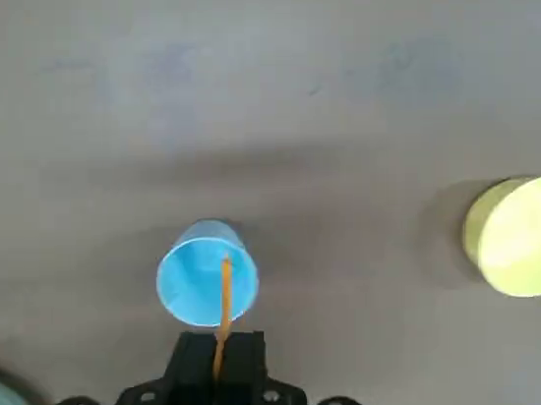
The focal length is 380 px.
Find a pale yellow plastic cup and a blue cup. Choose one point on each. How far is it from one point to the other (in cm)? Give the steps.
Pale yellow plastic cup: pixel (511, 222), depth ≈ 38.3 cm
Blue cup: pixel (190, 269), depth ≈ 36.8 cm
Offset across the image ≈ 32.7 cm
Depth offset = 38.3 - 36.8 = 1.5 cm
Distance = √(offset across the image² + depth offset²) = √(32.7² + 1.5²) = 32.7 cm
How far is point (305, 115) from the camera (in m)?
0.341
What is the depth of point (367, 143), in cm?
35.3
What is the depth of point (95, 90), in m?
0.321
